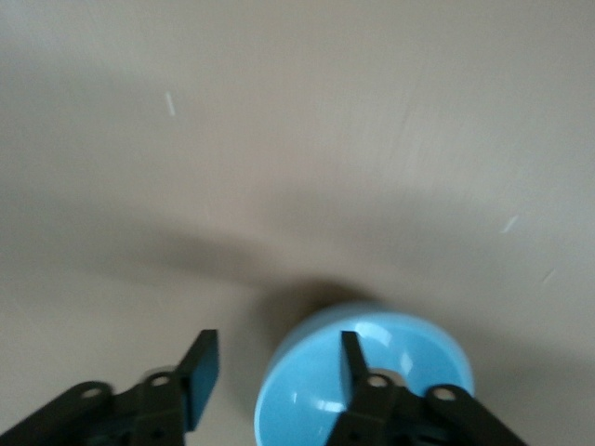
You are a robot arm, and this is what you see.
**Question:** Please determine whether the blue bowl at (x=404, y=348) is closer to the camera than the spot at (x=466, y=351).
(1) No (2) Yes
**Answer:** (2) Yes

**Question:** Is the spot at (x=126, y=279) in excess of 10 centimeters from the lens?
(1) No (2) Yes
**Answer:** (2) Yes

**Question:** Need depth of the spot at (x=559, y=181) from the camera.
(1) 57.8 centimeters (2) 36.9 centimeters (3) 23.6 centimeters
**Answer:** (3) 23.6 centimeters

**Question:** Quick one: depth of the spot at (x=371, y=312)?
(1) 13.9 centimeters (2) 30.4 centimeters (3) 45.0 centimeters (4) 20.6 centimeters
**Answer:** (4) 20.6 centimeters

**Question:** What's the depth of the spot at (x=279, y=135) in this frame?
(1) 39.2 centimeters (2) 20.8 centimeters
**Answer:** (2) 20.8 centimeters

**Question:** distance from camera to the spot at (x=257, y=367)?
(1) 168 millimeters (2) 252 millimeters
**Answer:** (2) 252 millimeters

